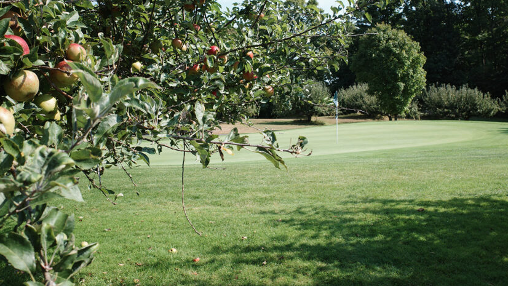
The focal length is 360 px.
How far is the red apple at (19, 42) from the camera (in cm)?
120.2
